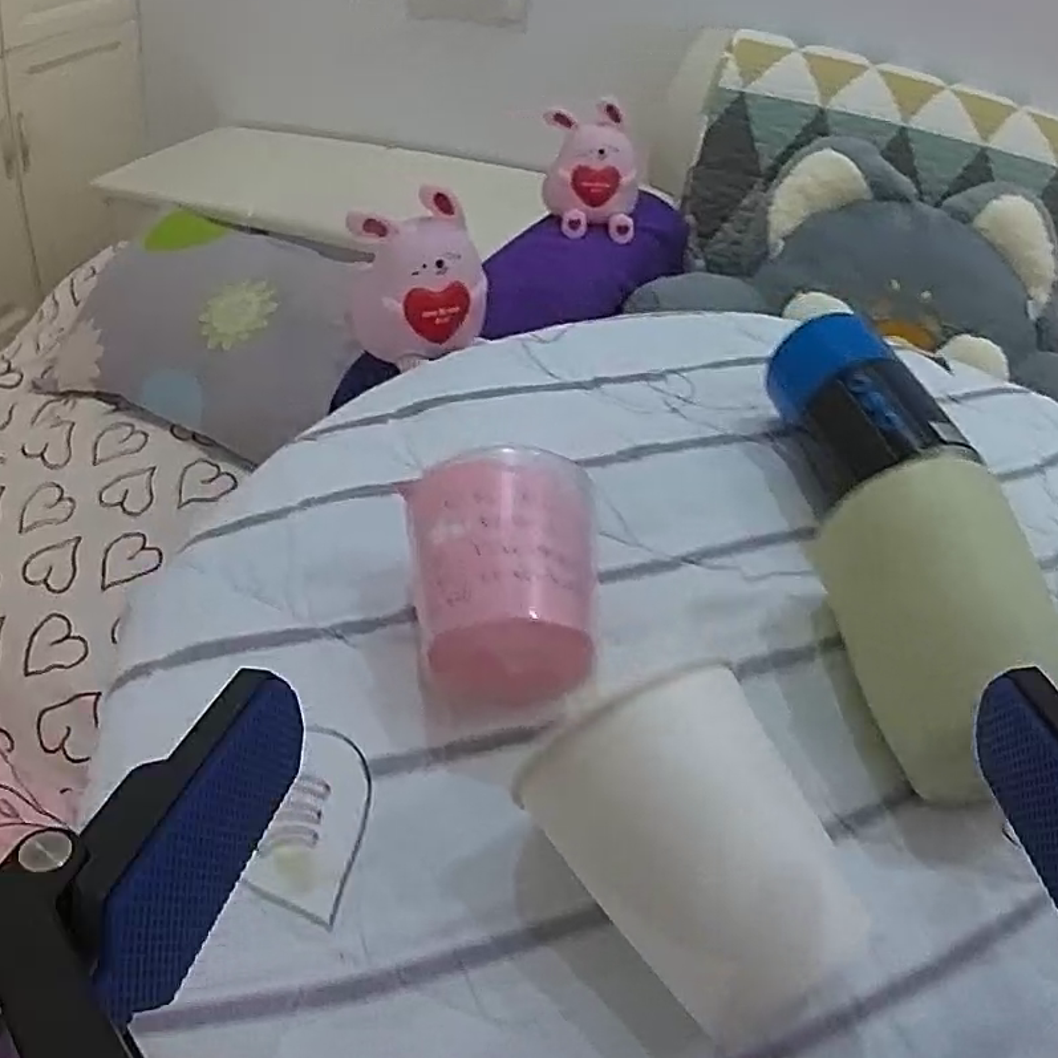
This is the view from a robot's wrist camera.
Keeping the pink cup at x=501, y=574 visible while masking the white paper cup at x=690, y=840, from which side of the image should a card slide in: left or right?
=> right
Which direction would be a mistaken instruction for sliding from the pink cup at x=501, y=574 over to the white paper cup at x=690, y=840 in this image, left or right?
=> left
